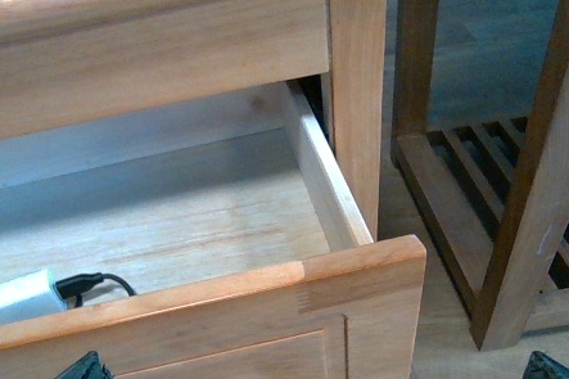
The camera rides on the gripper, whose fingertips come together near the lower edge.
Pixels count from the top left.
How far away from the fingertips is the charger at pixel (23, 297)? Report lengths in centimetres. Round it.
~30cm
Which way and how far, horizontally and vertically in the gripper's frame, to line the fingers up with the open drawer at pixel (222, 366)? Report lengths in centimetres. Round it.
3cm to the left; 11cm down
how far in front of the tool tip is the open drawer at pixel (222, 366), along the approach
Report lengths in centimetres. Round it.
~12cm
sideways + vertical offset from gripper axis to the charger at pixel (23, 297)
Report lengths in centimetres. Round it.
17cm to the left; 13cm down
